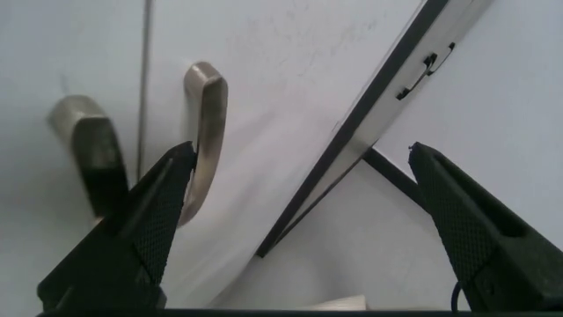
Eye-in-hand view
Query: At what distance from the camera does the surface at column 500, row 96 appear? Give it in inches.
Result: Approx. 39.5 inches.
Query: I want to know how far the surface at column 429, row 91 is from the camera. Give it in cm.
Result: Approx. 111.8 centimetres.
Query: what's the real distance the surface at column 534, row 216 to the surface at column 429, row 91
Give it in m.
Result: Approx. 0.616 metres.
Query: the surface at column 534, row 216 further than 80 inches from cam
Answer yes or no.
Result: No.
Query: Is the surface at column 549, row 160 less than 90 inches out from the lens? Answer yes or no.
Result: Yes.
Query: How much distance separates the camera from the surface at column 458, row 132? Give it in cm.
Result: Approx. 112.3 centimetres.
